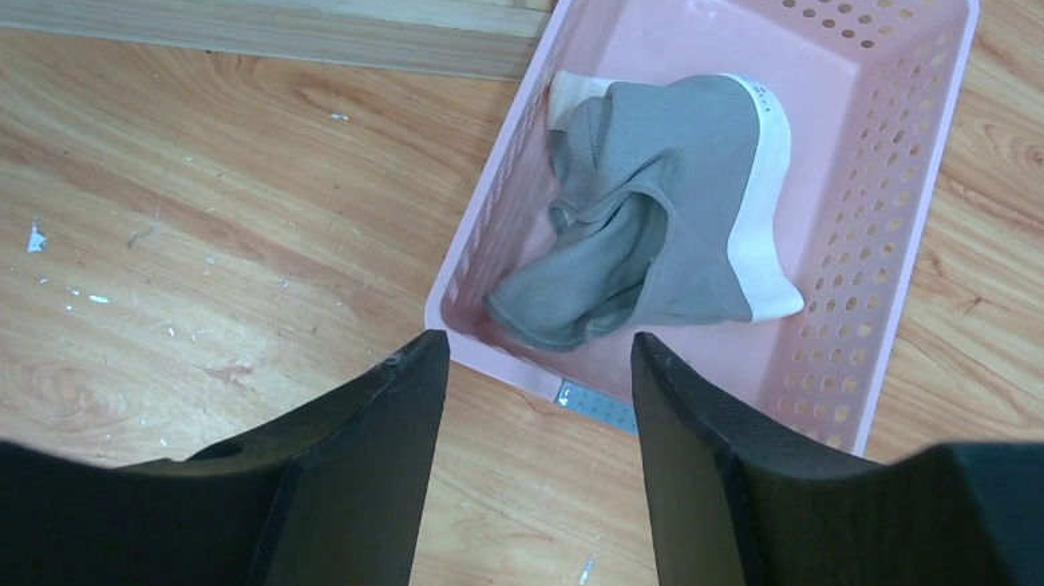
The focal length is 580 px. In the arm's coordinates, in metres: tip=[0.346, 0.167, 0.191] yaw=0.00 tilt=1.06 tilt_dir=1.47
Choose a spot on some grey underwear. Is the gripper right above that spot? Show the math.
Grey underwear: pixel (656, 208)
Where the gripper would land: (505, 358)
Error right in the image ~ 0.074 m
Error up in the image ~ 0.075 m
Image right, in the arm's axes = (cos(yaw), sin(yaw)) = (cos(0.00), sin(0.00)) = (1.000, 0.000)
Image up, in the arm's axes = (-sin(yaw), cos(yaw)) = (0.000, 1.000)
Move = error right * image right + error up * image up = 0.074 * (1.000, 0.000) + 0.075 * (0.000, 1.000) = (0.074, 0.075) m
New position = tip + move = (0.346, 0.167) + (0.074, 0.075) = (0.420, 0.242) m
Length of the move = sqrt(0.074**2 + 0.075**2) = 0.105 m
Lined up (within 0.02 m)? 0.105 >= 0.02, so no
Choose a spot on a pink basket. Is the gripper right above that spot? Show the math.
Pink basket: pixel (884, 221)
Where the gripper would land: (505, 358)
Error right in the image ~ 0.202 m
Error up in the image ~ 0.076 m
Image right, in the arm's axes = (cos(yaw), sin(yaw)) = (cos(0.00), sin(0.00)) = (1.000, 0.000)
Image up, in the arm's axes = (-sin(yaw), cos(yaw)) = (0.000, 1.000)
Move = error right * image right + error up * image up = 0.202 * (1.000, 0.000) + 0.076 * (0.000, 1.000) = (0.202, 0.076) m
New position = tip + move = (0.346, 0.167) + (0.202, 0.076) = (0.548, 0.243) m
Length of the move = sqrt(0.202**2 + 0.076**2) = 0.216 m
Lined up (within 0.02 m)? 0.216 >= 0.02, so no
